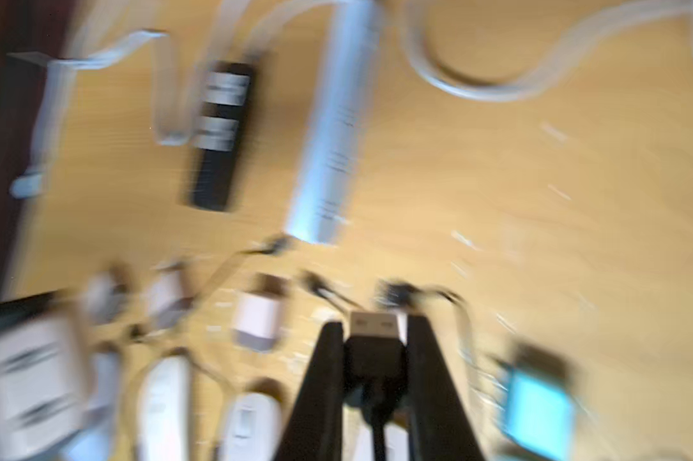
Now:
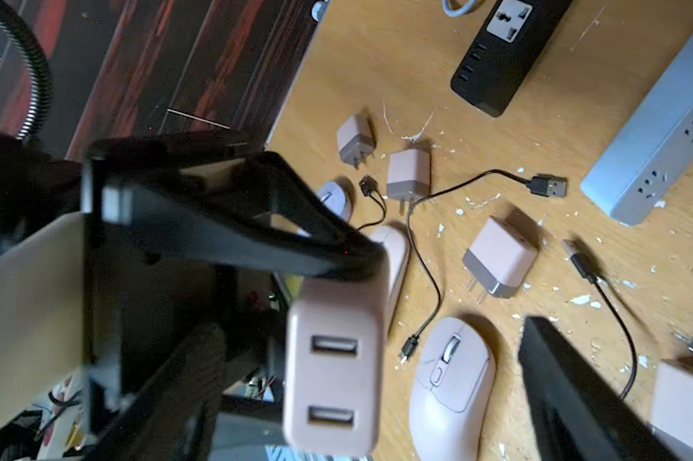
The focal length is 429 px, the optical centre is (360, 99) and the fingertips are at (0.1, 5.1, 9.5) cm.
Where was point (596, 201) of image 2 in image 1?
[304, 238]
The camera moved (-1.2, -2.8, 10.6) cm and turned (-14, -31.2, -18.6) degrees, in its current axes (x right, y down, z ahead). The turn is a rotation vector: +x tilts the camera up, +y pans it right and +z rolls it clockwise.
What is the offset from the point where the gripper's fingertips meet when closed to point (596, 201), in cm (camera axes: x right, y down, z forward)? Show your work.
Same point in image 1: (304, 238)
Lens distortion: small
Without the rotation = (304, 238) rotated by (14, 31.2, 18.6) degrees = (516, 147)
Shift in x = 516 − 596 = -80 px
Pixels from centre = 516 − 360 = 156 px
Depth = (focal length × move right − pixels from centre × move ahead) ÷ shift = (429 × (-1.2) − 156 × 10.6) ÷ (-80) = (-514.8 − 1653.6) ÷ (-80) = -2168.4 ÷ (-80) = 27.1 cm
Right of the camera ≈ 14.9 cm
Down from the camera ≈ 6.0 cm
From the fingertips = (right, down, depth) − fingertips = (14.9, 6.0, 27.1) − (0.1, 5.1, 9.5) = (14.8, 0.9, 17.6) cm
Would the fingertips close on that exact spot? no
